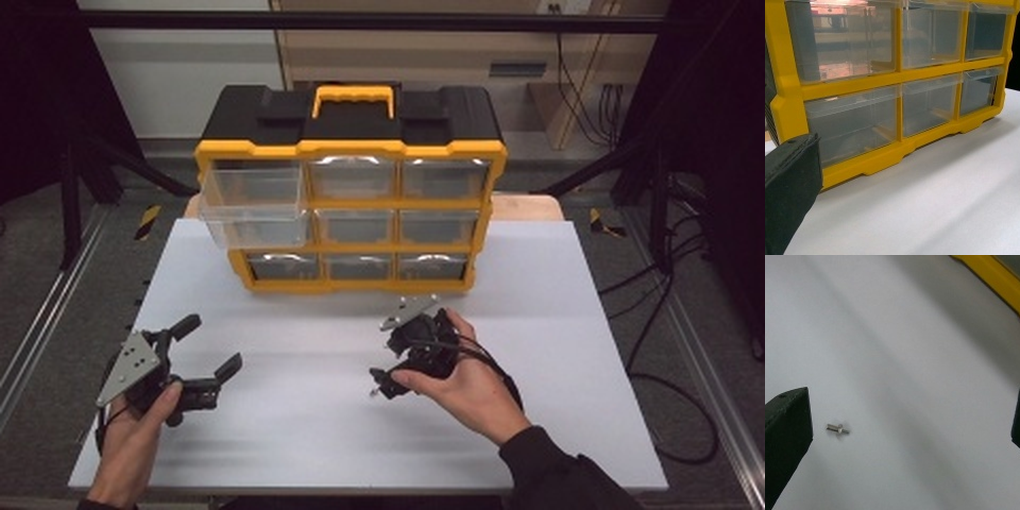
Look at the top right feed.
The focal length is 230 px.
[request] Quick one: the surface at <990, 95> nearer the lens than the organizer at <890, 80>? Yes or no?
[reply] no
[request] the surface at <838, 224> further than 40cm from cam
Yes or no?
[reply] no
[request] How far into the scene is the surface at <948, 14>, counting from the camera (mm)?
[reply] 299mm
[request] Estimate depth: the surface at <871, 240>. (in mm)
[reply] 202mm
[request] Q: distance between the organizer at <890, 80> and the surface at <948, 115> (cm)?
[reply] 14.4cm
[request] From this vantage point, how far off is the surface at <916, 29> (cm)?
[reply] 27.8cm
